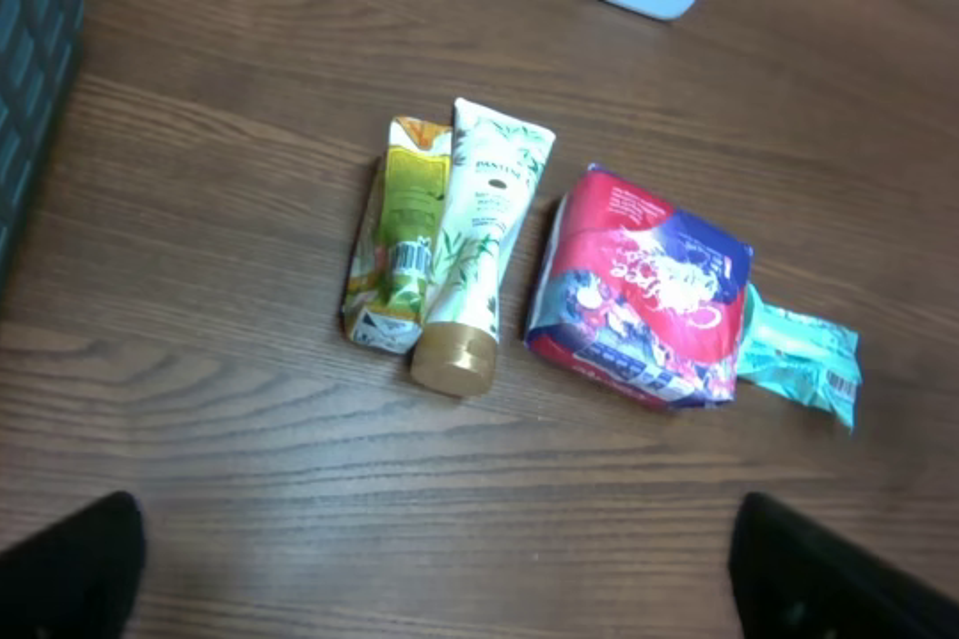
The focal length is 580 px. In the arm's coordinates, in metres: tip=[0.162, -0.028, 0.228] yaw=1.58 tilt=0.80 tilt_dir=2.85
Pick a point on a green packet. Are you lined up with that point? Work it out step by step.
Green packet: at (798, 362)
Where the gripper would land, going straight down: (294, 506)
Gap right in the picture ~ 0.339 m
Gap up in the picture ~ 0.099 m
Picture right, in the arm's axes = (cos(yaw), sin(yaw)) = (cos(1.58), sin(1.58)) = (-0.009, 1.000)
Picture up, in the arm's axes = (-sin(yaw), cos(yaw)) = (-1.000, -0.009)
Move = gap right * picture right + gap up * picture up = 0.339 * (-0.009, 1.000) + 0.099 * (-1.000, -0.009) = (-0.102, 0.338) m
New position = tip + move = (0.162, -0.028) + (-0.102, 0.338) = (0.060, 0.310) m
Distance to move = sqrt((-0.102)**2 + 0.338**2) = 0.353 m
Lined up (within 0.02 m)? 0.353 >= 0.02, so no
